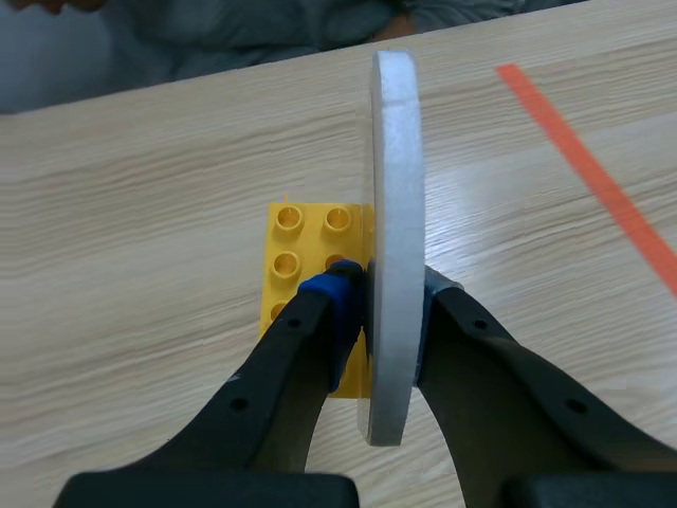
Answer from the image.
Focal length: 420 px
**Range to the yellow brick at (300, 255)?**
The estimated depth of the yellow brick at (300, 255) from the camera is 183 millimeters.

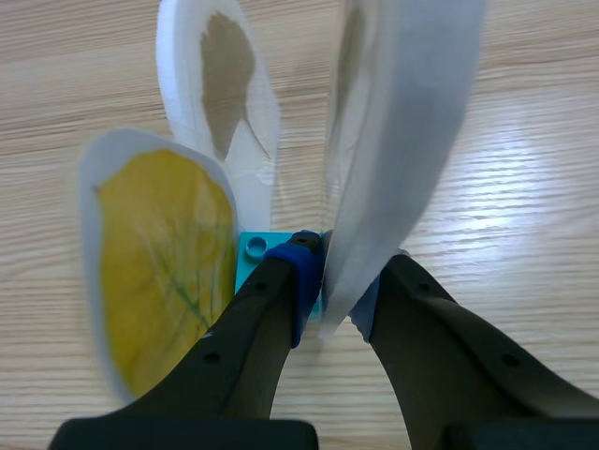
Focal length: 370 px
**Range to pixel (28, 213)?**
The estimated depth of pixel (28, 213) from the camera is 217 millimeters.

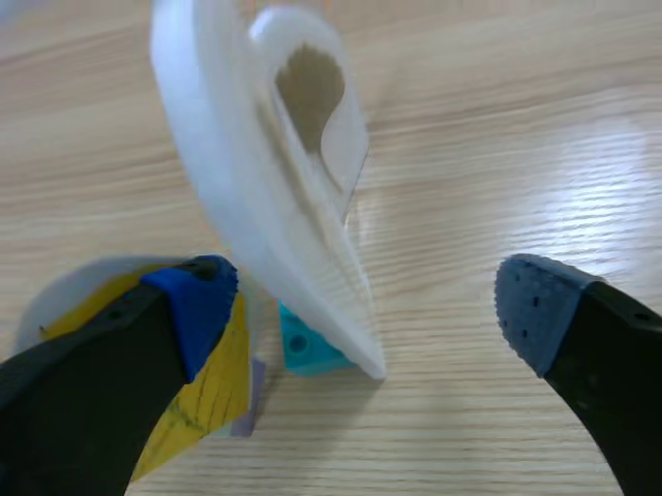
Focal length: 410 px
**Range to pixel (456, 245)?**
The estimated depth of pixel (456, 245) from the camera is 188 millimeters.

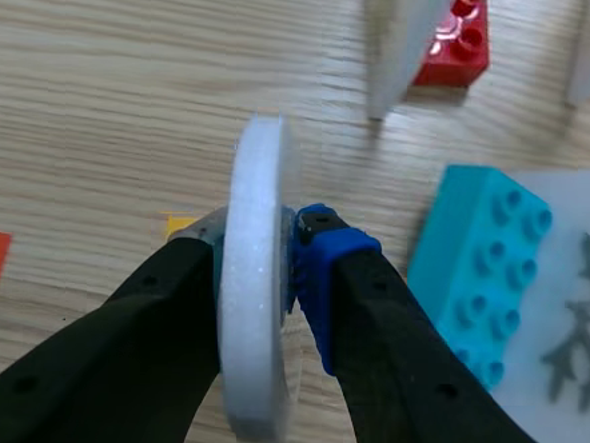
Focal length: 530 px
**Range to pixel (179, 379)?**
The estimated depth of pixel (179, 379) from the camera is 96 millimeters.

